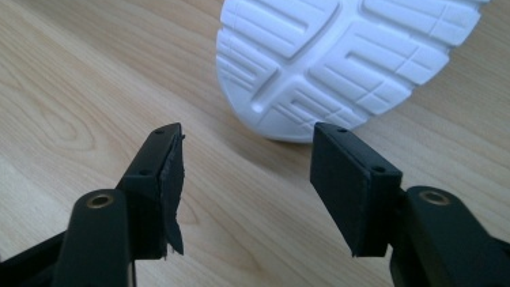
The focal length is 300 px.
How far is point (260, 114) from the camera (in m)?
0.15
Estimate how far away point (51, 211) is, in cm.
16.3
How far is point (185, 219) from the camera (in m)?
0.16
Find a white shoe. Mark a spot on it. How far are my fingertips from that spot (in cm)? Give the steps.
Where the fingertips would meet: at (245, 140), depth ~ 11.2 cm
White shoe: at (358, 36), depth ~ 12.4 cm
Ahead = object depth - fingertip depth = 12.4 - 11.2 = 1.2 cm
Right of the fingertips ~ 4.8 cm
Down from the fingertips ~ -4.3 cm
Distance = sqrt(ahead**2 + right**2 + down**2) = sqrt(1.2**2 + 4.8**2 + (-4.3)**2) = 6.6 cm
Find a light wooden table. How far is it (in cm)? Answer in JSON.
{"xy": [37, 75], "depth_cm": 19.3}
